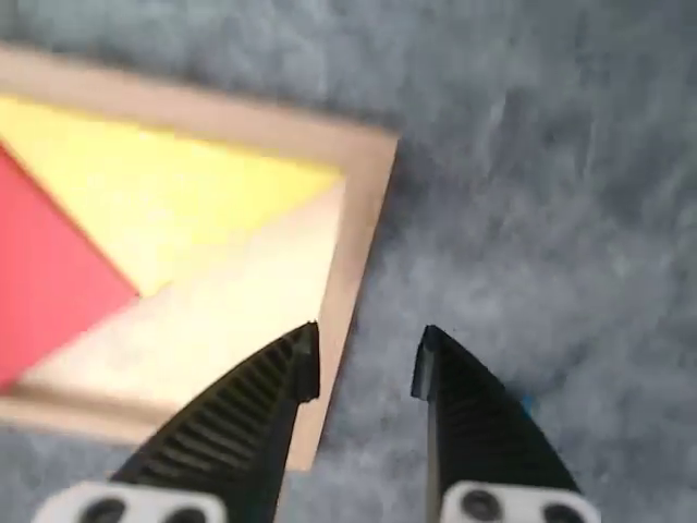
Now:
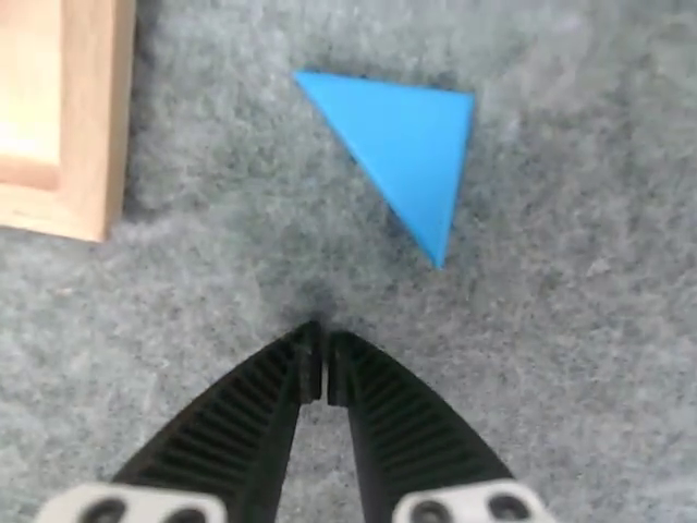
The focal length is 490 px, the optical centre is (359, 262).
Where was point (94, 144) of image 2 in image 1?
[313, 433]
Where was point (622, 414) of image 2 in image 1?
out of view
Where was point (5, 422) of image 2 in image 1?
out of view
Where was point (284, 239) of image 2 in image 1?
[410, 464]
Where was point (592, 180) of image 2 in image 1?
[602, 443]
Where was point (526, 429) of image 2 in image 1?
out of view
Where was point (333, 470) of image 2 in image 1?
out of view
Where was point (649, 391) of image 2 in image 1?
out of view
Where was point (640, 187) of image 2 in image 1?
[632, 447]
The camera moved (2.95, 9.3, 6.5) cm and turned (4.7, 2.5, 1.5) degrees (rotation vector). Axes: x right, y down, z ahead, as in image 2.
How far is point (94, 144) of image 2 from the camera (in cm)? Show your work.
In image 1: (313, 433)
Lens distortion: small
With the camera's turn undone = (313, 433) rotated by (-4.7, -2.5, -1.5) degrees = (295, 482)
Parallax in y = 482 − 144 = 338 px
Pixels from centre = 482 − 262 = 220 px
Depth = (focal length × move down − pixels from centre × move ahead) / parallax = (490 × 9.3 − 220 × 6.5) / 338 = (4557 − 1430) / 338 = 3127 / 338 = 9.3 cm
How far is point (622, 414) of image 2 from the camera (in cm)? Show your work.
In image 1: out of view, so can't triangulate
Estimated depth ≈ 12.7 cm
